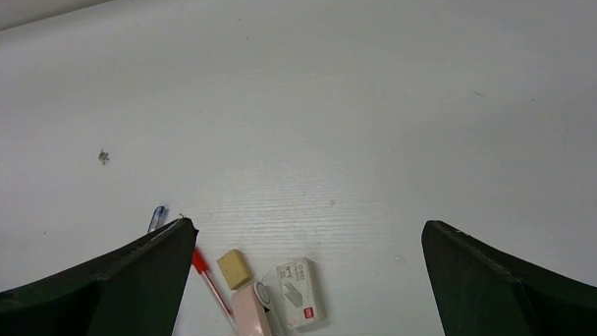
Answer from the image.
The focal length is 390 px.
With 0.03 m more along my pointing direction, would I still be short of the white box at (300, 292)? Yes
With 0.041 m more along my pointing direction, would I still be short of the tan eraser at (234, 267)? Yes
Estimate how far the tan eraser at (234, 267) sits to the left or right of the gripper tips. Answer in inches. left 2.7
